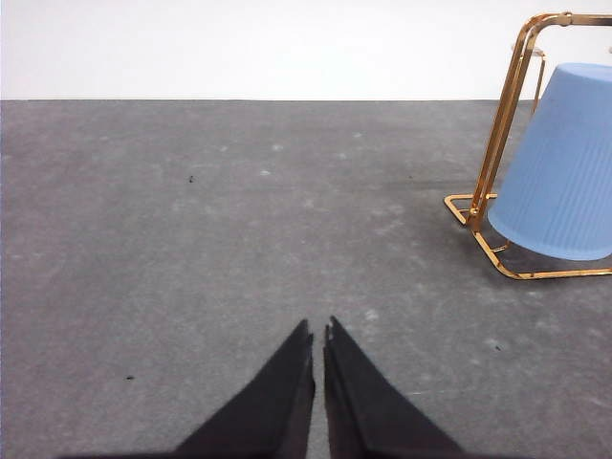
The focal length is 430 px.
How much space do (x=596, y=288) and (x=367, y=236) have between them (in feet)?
0.58

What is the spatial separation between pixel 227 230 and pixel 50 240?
0.14m

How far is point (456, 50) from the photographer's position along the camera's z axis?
683 mm

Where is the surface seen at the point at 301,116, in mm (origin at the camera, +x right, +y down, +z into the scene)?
(-25, -166, 639)

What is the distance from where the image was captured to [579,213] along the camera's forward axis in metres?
0.27

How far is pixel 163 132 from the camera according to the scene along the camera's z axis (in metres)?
0.56

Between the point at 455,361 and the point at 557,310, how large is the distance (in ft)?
0.32

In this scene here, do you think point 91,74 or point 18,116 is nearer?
point 18,116

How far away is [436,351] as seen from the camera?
0.27m

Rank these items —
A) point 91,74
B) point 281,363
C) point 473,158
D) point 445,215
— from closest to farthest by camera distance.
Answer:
point 281,363
point 445,215
point 473,158
point 91,74

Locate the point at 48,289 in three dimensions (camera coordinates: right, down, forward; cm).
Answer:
(-18.7, 4.2, 30.3)

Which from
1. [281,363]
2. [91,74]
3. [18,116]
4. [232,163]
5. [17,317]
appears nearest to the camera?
[281,363]

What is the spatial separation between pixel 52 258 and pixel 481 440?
317 millimetres

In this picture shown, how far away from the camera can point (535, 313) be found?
0.987 feet

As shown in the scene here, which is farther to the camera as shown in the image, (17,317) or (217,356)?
(17,317)

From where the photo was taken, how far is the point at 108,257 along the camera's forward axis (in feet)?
1.10

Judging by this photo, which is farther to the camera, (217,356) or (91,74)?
(91,74)

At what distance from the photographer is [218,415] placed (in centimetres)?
7.8

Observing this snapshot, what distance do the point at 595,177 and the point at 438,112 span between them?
0.44m

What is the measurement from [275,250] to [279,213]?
0.189ft

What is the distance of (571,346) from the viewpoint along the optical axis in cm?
27.7

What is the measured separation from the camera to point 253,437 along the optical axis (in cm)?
7.2

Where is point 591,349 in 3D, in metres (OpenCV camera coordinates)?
(0.172, 0.076, 0.275)
